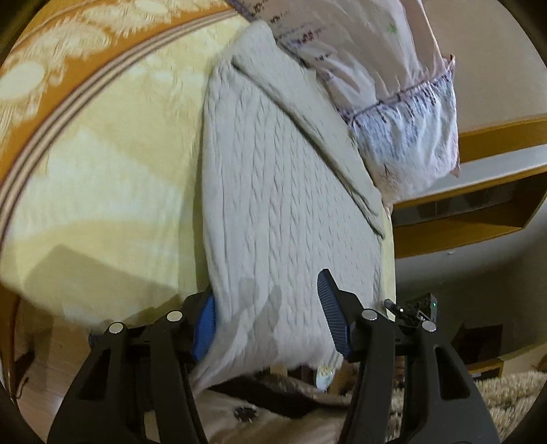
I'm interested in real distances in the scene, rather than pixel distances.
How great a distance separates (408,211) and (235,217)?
2.069 m

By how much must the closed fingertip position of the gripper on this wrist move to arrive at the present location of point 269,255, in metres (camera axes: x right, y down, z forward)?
(-0.002, -0.009, 0.032)

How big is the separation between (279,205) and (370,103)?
0.411 m

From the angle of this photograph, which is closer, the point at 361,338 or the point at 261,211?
the point at 361,338

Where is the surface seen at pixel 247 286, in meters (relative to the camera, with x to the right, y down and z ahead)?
(-0.017, 0.043, 0.136)

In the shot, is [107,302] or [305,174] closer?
[107,302]

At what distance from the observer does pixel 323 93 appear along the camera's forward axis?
0.368 metres

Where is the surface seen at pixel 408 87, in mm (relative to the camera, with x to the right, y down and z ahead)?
(327, -327, 351)

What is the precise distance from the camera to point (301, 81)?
1.009 ft

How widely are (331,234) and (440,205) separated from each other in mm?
1902

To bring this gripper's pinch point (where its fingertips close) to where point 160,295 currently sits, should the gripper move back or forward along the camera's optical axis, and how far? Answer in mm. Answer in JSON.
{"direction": "back", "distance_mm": 37}

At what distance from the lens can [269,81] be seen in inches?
8.58

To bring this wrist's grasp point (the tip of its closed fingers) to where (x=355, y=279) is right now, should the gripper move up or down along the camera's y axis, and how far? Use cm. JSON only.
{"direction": "down", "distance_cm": 5.6}

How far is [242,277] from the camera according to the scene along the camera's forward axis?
13.4 cm

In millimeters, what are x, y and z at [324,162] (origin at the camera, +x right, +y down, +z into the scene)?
(76, -88, 294)

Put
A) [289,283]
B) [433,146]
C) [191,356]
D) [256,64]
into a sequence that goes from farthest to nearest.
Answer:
1. [433,146]
2. [256,64]
3. [289,283]
4. [191,356]

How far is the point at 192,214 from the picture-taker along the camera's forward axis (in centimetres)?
12.0

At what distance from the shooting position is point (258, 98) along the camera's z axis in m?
0.192

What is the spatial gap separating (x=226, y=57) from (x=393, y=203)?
2.394 feet

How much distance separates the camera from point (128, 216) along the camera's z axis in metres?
0.087

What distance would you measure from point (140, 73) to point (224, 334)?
0.175 m

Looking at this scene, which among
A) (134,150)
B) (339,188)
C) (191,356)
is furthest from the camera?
(339,188)

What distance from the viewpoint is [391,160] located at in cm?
50.1

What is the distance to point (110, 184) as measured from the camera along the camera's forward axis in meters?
0.080

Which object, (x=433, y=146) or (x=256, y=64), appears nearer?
(x=256, y=64)

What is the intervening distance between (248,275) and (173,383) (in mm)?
98

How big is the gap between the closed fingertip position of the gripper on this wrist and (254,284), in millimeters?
19
